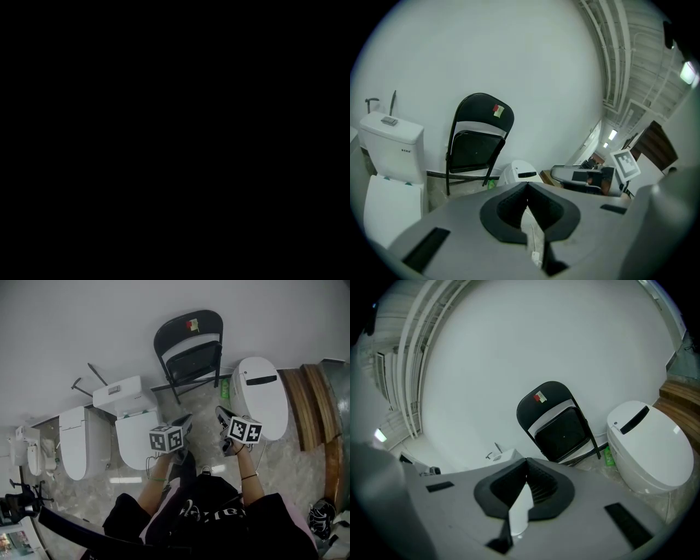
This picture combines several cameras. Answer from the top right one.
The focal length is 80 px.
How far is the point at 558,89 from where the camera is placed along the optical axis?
0.803 meters

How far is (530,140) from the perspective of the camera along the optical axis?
3.403 ft

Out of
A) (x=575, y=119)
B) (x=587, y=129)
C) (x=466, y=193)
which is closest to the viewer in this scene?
(x=466, y=193)

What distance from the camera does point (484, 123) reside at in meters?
0.600

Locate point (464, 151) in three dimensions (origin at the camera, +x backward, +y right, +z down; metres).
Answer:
(-0.532, -0.467, 0.075)

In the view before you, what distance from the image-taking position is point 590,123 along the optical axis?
1.933 meters

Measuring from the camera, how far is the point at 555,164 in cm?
210.1

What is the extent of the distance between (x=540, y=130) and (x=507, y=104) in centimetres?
54.1

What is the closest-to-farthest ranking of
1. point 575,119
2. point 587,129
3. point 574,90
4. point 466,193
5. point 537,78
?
point 537,78, point 466,193, point 574,90, point 575,119, point 587,129

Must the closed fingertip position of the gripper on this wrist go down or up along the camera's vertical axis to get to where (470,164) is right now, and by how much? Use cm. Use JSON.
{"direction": "down", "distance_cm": 16.2}

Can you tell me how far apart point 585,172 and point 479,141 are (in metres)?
0.657

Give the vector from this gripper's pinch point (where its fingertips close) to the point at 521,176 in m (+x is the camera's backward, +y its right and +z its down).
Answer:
(-0.653, -0.060, 0.294)

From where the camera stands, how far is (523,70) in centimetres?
53.1

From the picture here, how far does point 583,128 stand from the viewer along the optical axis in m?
1.773

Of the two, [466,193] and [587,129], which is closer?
[466,193]

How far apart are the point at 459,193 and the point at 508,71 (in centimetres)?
125.0

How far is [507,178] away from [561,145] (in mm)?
1265

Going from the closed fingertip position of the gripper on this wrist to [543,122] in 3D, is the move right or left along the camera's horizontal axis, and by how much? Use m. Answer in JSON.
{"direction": "right", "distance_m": 0.199}

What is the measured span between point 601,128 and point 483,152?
483.5 cm

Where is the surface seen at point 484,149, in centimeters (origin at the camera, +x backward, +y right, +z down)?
(-67.4, -37.2, 7.4)

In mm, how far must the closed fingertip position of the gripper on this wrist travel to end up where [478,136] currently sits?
566

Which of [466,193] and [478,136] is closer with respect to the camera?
[478,136]

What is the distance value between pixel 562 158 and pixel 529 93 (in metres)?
1.938

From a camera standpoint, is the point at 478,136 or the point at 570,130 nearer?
the point at 478,136

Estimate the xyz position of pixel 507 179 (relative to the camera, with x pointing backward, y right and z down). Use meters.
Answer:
(-0.748, -0.185, 0.374)

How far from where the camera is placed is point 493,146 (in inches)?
28.31

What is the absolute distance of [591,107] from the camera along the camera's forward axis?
1450 mm
